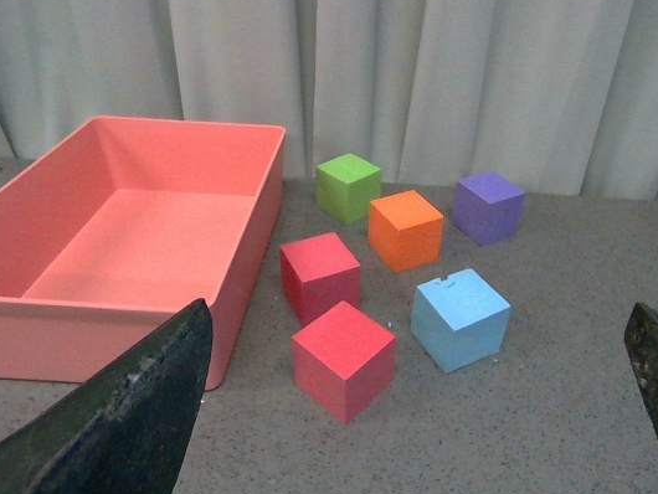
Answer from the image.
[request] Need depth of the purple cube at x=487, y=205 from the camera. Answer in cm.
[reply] 57.5
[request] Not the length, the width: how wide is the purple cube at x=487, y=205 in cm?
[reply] 8.3
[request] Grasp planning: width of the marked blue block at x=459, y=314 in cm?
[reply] 9.0
